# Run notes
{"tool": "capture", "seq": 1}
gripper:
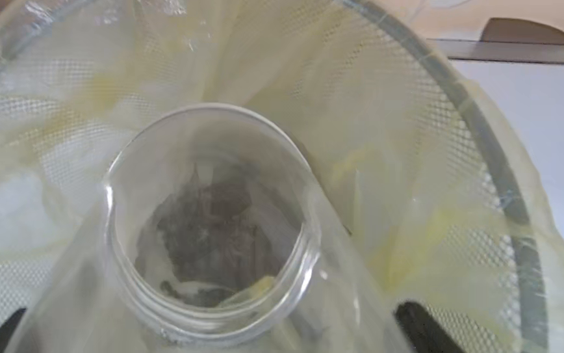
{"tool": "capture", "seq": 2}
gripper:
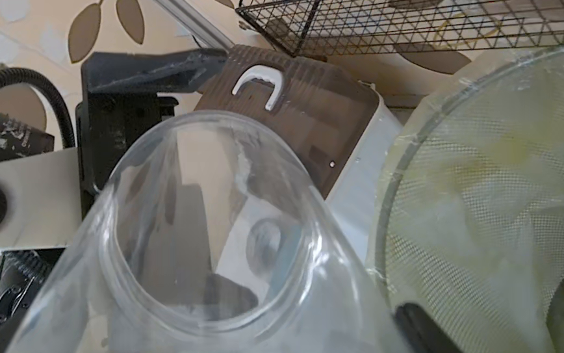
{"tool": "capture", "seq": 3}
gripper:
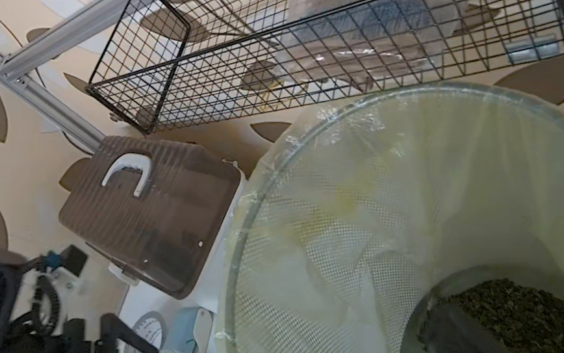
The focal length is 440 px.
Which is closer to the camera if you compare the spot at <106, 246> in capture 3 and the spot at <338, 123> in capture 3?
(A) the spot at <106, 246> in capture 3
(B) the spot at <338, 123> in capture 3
B

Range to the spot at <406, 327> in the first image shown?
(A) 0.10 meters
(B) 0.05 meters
A

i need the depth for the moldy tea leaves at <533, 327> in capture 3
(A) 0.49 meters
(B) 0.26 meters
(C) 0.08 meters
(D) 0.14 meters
A

